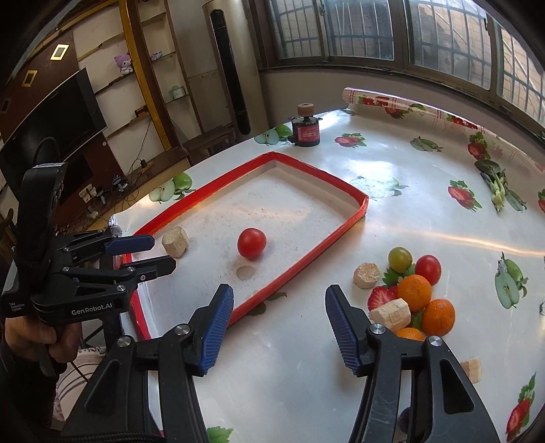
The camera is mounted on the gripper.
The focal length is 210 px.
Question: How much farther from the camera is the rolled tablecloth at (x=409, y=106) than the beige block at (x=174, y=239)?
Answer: 133 mm

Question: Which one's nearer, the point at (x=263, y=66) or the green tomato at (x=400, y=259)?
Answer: the green tomato at (x=400, y=259)

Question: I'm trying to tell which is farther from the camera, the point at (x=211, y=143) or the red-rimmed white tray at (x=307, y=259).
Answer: the point at (x=211, y=143)

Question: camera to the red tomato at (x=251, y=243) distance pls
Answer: 226 mm

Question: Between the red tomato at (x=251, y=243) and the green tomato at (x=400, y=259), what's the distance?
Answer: 160 mm

